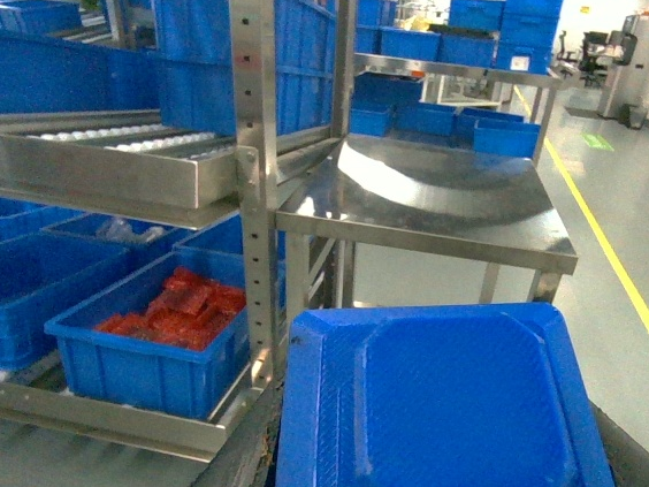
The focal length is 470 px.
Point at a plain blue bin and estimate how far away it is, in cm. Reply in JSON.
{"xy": [395, 447], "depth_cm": 6.4}
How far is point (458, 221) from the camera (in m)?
0.903
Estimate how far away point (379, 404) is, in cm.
6.7
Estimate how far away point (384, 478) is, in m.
0.062
